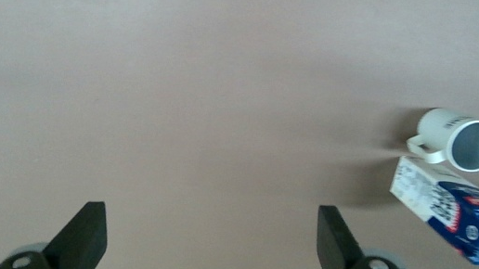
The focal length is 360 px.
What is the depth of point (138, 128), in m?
0.622
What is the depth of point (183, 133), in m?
0.626
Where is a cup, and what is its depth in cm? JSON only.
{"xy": [470, 141], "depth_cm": 59.9}
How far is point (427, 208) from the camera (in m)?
0.559
